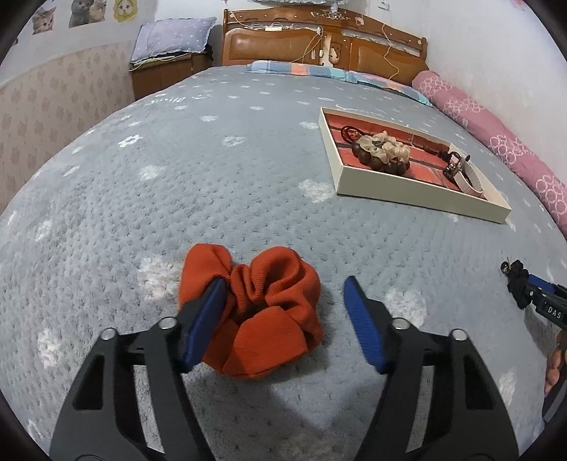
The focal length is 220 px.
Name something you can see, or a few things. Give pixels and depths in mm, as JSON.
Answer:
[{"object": "rust-orange ribbed fabric scrunchie", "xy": [262, 316], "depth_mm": 99}]

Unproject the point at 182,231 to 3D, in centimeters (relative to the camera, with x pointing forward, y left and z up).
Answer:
(17.3, 8.6, -0.4)

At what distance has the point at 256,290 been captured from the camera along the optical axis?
11.3 cm

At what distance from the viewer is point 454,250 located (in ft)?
0.609

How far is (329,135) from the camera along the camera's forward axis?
27.2 centimetres

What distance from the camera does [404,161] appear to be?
0.268m

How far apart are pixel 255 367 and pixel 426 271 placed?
6.49 inches

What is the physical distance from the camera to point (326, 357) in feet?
0.379

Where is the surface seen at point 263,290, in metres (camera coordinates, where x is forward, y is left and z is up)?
(0.115, 0.011, -0.035)

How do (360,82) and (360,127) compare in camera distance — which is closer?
(360,127)

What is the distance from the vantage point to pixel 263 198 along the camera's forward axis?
215 millimetres

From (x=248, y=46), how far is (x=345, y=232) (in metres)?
1.812

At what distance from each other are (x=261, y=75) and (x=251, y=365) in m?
1.262

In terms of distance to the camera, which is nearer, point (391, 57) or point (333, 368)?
point (333, 368)

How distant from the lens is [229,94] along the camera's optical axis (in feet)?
1.881

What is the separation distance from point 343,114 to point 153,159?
345mm

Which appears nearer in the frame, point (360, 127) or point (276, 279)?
point (276, 279)

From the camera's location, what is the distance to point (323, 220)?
0.663ft
